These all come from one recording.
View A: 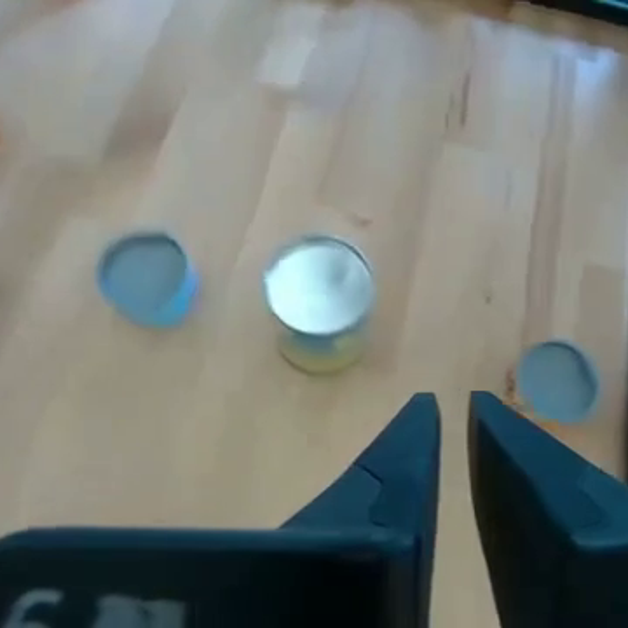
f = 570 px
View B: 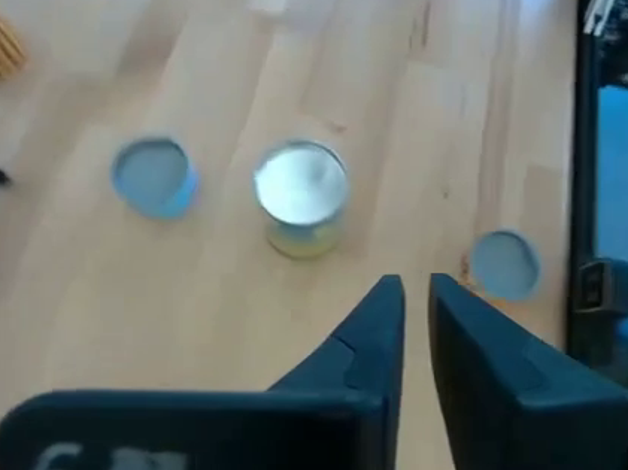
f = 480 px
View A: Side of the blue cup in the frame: left.
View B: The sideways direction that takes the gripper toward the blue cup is left.
